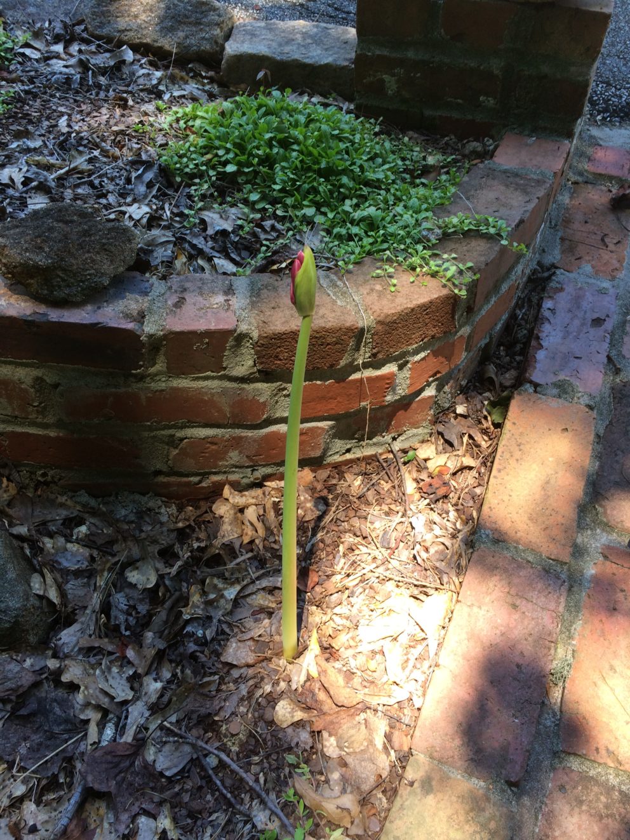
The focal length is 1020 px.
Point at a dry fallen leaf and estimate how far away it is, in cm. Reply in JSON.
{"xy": [328, 806], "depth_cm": 79.3}
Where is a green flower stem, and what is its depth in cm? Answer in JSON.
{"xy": [292, 496], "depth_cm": 77.2}
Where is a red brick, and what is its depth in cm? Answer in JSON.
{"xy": [492, 668], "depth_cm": 84.3}
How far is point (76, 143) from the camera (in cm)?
114.6
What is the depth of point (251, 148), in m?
1.090
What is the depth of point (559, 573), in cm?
90.1
